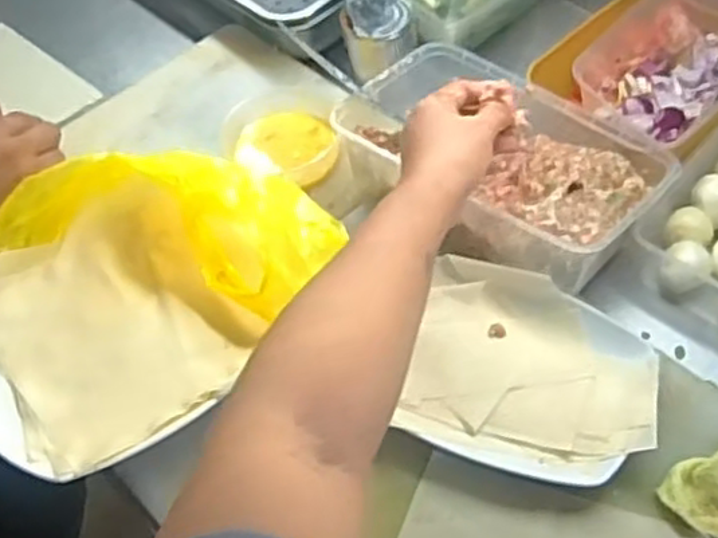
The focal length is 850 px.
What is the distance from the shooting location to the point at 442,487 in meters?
0.591

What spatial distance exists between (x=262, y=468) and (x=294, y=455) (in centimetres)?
1.8

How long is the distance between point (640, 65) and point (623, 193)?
0.182 m

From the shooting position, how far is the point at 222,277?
2.249 ft

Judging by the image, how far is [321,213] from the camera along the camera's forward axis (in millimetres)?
701

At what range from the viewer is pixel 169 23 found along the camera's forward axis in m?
1.005

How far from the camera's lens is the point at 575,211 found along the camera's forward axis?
0.674m

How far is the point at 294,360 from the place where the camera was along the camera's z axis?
1.338ft

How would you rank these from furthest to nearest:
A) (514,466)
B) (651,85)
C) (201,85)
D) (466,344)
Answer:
(201,85) → (651,85) → (466,344) → (514,466)

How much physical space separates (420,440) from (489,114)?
0.238 metres

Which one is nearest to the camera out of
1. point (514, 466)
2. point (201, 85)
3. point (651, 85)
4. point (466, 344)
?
point (514, 466)

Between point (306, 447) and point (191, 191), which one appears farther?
point (191, 191)

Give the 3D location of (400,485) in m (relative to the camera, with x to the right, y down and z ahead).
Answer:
(0.030, 0.154, 0.595)

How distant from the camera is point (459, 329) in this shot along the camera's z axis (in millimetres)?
661

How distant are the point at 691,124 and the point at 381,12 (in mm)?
315

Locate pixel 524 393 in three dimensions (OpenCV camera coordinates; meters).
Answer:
(0.123, 0.093, 0.621)

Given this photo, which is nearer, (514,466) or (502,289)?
(514,466)

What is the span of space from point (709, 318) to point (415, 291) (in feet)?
1.021

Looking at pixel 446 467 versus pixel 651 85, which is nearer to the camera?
pixel 446 467

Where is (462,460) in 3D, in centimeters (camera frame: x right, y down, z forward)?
(7.4, 13.8, 59.8)

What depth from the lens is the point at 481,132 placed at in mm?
589

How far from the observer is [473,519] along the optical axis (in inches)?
22.77

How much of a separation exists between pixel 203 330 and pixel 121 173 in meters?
0.144
